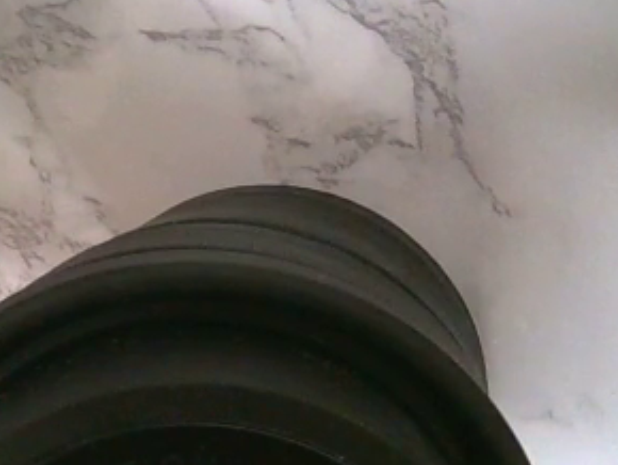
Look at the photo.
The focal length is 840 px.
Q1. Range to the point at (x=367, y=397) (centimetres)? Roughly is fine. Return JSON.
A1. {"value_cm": 9}

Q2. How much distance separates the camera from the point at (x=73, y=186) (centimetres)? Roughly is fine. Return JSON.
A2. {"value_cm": 18}

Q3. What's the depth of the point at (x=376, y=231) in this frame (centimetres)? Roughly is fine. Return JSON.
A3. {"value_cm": 16}

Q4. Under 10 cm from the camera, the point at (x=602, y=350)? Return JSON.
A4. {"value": false}

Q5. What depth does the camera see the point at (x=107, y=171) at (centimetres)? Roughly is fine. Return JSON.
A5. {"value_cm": 18}

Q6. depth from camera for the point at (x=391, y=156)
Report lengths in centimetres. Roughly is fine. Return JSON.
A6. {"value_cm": 17}

